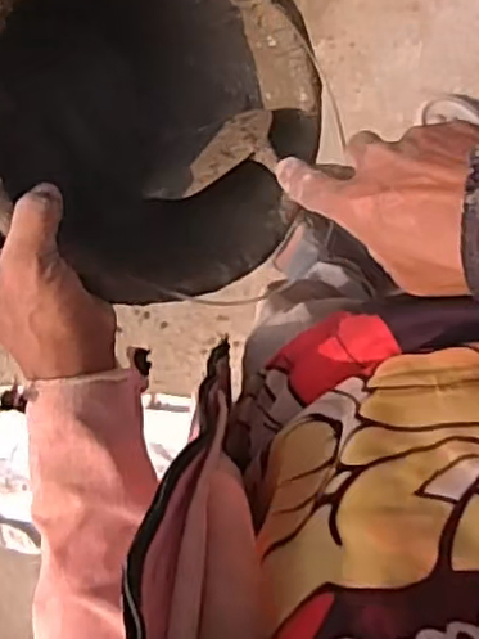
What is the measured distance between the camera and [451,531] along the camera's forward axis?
0.30m

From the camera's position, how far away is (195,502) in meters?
0.36

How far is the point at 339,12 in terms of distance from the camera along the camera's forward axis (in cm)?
123.9

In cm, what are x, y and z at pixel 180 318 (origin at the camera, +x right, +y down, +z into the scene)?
(-10.5, -0.8, 136.6)

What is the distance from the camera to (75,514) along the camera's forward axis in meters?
0.39

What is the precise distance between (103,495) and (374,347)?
0.19 m

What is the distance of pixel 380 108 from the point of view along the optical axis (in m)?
1.27

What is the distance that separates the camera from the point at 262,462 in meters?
0.46

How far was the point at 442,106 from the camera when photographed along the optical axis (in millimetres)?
1238

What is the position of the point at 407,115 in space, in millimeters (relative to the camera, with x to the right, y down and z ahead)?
(281, -343, 1268)

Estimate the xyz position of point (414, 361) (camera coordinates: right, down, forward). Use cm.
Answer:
(9.0, 1.9, 42.6)

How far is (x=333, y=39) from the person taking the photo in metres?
1.25

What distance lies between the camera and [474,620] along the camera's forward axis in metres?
0.26

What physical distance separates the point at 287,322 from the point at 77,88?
259mm
